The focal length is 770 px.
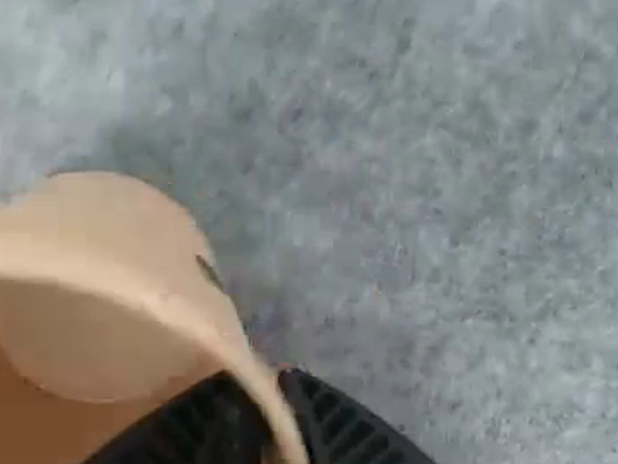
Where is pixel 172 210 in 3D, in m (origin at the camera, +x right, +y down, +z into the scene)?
(-0.029, -0.005, 0.166)

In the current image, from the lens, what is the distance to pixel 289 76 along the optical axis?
0.17 meters

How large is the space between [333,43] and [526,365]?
96 millimetres

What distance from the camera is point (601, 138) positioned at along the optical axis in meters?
0.19

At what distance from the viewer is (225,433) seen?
115 mm

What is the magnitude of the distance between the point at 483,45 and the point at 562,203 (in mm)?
44

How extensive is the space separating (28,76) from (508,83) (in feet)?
0.35

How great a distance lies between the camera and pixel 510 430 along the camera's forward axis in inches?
8.04

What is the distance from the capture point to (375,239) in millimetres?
186

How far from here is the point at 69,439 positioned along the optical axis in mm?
166

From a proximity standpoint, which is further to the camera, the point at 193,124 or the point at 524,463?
the point at 524,463

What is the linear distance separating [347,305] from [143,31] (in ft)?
0.26

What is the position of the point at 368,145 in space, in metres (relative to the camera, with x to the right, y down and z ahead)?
(0.014, -0.020, 0.180)

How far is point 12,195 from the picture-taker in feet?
0.57

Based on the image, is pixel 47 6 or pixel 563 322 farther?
pixel 563 322

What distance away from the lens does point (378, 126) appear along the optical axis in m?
0.18

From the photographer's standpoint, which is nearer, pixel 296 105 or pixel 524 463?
pixel 296 105

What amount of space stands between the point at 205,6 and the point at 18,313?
78 mm

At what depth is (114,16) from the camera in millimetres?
166

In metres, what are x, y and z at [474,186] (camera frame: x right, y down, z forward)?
(0.040, -0.011, 0.186)

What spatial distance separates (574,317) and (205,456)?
123 mm
